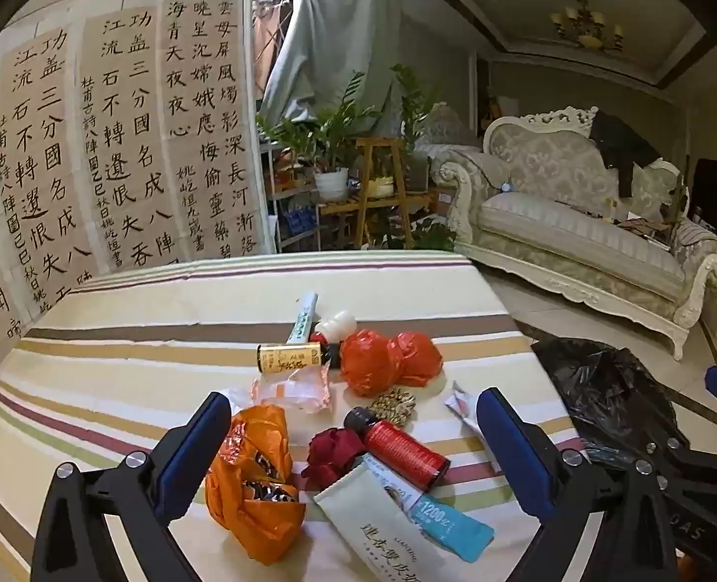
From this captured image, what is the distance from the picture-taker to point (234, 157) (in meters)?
0.941

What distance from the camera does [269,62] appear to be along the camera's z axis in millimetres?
1102

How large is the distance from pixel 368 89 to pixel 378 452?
1723 mm

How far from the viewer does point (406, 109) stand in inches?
46.67

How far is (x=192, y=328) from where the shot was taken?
29.6cm

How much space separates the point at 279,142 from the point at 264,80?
482 millimetres

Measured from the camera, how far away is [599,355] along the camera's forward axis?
13.07 inches

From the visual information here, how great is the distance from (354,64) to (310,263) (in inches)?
58.33

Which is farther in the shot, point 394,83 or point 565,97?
point 565,97

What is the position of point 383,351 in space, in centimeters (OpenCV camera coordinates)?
(1.8, 4.2, 20.8)

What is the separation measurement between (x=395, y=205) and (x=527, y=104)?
4269 millimetres

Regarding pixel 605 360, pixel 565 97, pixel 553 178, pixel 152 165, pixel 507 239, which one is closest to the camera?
pixel 605 360

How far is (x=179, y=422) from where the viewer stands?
0.188m

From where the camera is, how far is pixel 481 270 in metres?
1.739

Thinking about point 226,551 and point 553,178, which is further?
point 553,178

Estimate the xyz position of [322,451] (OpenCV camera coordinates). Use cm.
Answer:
(-2.0, 8.8, 14.7)

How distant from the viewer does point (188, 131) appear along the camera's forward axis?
772 mm

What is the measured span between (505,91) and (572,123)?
319.8cm

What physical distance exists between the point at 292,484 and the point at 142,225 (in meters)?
0.951

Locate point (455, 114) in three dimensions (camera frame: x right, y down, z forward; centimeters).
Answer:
(132.5, -243.5, 345.4)

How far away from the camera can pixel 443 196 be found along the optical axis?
266.4cm

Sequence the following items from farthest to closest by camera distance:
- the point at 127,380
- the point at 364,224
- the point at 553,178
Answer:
the point at 553,178, the point at 364,224, the point at 127,380

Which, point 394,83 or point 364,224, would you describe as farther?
point 394,83
